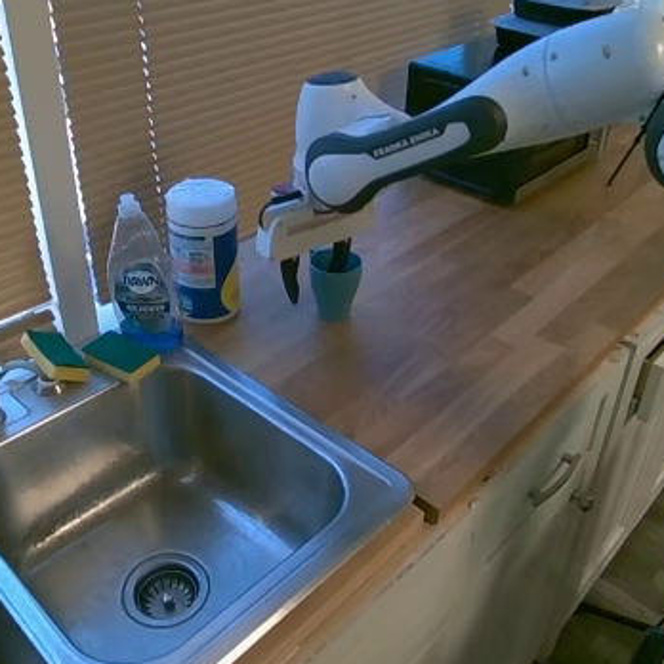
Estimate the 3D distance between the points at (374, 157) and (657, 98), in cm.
28.9
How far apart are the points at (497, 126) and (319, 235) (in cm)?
36.6
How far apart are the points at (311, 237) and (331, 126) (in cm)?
17.8
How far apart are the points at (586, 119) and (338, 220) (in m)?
0.412
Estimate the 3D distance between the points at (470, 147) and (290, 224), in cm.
31.9
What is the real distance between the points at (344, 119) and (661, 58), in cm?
38.3
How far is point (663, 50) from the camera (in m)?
0.718
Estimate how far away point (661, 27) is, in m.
0.721
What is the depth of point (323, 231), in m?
1.115
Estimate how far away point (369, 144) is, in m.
0.878
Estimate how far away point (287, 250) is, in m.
1.092
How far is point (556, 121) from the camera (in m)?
0.794
